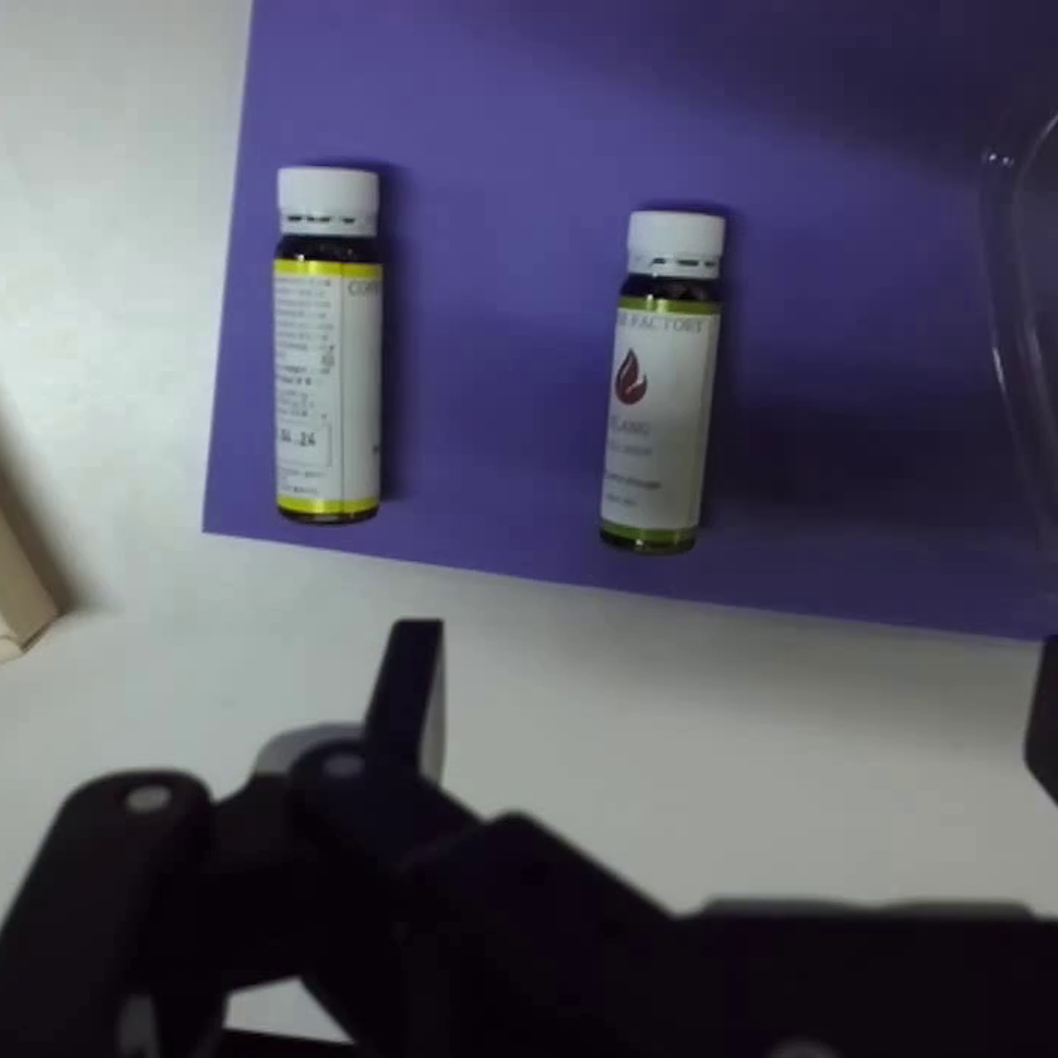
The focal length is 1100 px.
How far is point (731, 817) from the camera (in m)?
0.31
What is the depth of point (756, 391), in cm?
27.6
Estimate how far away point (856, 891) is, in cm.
32.1
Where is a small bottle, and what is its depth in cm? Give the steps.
Position in the image: (329, 196)
Endpoints: (328, 168), (328, 523)
Size in the image = 523 - 168 = 355 px
Real size ≈ 7.8 cm
Depth = focal length × real size / size in the image = 1100 × 7.8 / 355 = 24.2 cm
